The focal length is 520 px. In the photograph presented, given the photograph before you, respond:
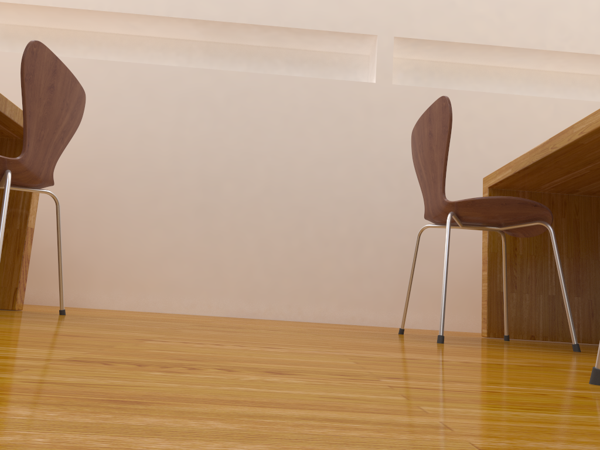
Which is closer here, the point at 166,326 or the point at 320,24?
the point at 166,326

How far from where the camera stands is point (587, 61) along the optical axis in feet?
9.18

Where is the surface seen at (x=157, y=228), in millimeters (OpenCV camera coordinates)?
(-671, 15, 2455)

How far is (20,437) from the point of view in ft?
0.82

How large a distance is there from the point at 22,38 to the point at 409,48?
2077mm

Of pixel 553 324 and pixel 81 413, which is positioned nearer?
pixel 81 413

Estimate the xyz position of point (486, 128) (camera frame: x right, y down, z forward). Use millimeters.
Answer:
(941, -486, 2620)

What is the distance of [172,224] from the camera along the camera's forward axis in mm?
2460

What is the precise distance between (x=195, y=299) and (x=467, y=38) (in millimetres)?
1901

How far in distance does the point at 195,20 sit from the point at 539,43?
178 centimetres

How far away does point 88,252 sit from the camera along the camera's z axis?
7.94ft

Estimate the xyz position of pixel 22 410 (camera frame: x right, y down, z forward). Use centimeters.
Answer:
(-16, 11, 30)

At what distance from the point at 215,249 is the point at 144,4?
1.30 m

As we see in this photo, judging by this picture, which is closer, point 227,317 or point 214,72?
point 227,317

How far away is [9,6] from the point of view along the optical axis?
2.62 m

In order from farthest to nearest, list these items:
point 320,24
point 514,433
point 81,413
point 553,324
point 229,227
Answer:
1. point 320,24
2. point 229,227
3. point 553,324
4. point 514,433
5. point 81,413

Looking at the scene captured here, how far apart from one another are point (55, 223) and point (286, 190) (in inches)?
43.0

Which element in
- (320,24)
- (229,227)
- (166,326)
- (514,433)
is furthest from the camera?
(320,24)

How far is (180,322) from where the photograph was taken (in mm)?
1560

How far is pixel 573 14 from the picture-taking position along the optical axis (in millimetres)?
2745

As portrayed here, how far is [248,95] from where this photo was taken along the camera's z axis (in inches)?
102

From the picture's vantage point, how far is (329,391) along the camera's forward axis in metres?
0.45

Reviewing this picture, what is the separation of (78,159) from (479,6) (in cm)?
218
